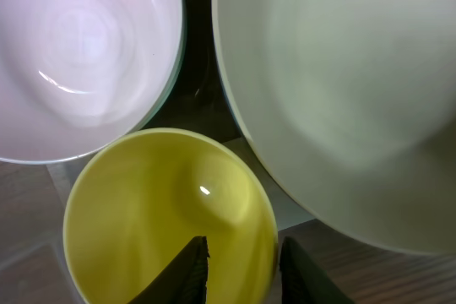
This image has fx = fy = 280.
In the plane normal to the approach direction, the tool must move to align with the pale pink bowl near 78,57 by 89 millimeters to the left and 54 millimeters up.
